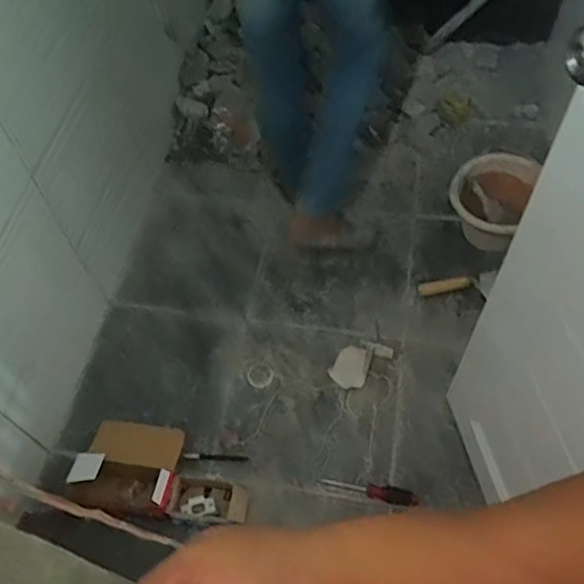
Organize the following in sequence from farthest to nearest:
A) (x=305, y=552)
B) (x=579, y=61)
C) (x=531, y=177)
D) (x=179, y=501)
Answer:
(x=531, y=177), (x=179, y=501), (x=579, y=61), (x=305, y=552)

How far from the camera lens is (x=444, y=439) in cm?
132.6

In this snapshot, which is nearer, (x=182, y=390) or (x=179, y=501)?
(x=179, y=501)

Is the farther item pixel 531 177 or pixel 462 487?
pixel 531 177

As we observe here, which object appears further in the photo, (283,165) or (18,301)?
(283,165)

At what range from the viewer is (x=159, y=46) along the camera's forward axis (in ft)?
5.36

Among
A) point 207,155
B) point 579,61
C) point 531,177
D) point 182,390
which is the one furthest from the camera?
point 207,155

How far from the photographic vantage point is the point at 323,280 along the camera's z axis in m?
1.57

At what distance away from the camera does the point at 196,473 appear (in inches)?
51.14

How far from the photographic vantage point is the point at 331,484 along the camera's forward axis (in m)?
1.28

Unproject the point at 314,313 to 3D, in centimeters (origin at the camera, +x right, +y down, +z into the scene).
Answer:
(5.7, 5.5, 150.7)

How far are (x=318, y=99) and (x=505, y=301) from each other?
3.006ft

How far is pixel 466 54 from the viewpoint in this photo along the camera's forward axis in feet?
6.36

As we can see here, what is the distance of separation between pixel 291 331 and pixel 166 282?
0.36m

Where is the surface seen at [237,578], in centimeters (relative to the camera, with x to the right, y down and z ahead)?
(-2.6, 13.7, 28.8)

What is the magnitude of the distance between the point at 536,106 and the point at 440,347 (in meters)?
0.84

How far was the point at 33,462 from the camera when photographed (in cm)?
131.4

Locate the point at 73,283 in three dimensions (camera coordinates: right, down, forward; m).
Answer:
(-0.493, -0.019, 1.350)

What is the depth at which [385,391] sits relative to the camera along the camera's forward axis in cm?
140.2

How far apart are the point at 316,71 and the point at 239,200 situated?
404 millimetres

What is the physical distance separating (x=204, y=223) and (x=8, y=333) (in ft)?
2.03

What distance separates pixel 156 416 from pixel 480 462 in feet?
2.32

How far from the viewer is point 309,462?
1307mm
